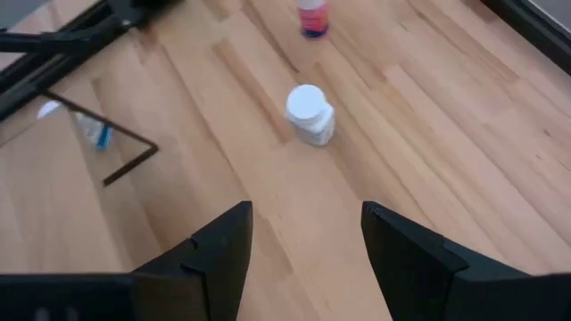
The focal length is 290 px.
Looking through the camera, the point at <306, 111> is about 0.30 meters away.
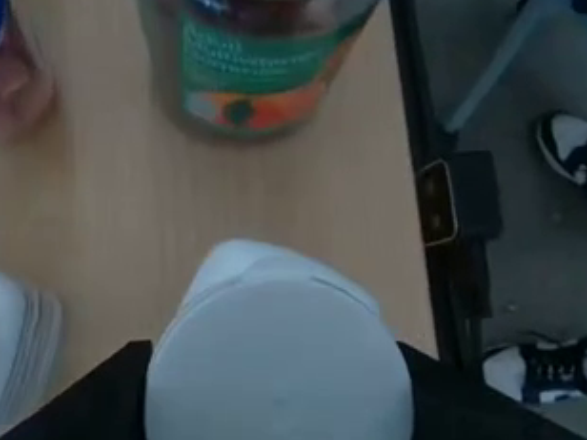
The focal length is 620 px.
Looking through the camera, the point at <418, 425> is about 0.09 meters away.
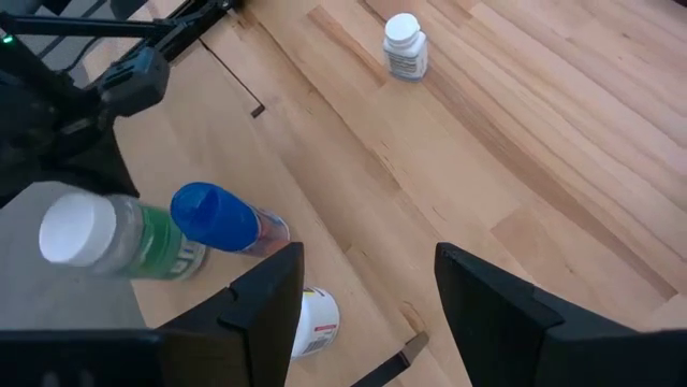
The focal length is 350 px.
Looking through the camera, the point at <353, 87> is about 0.51 meters away.
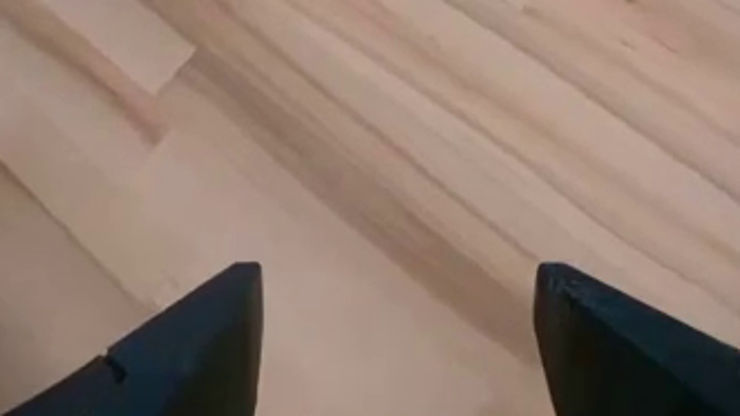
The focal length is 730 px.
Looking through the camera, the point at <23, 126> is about 0.45 meters away.
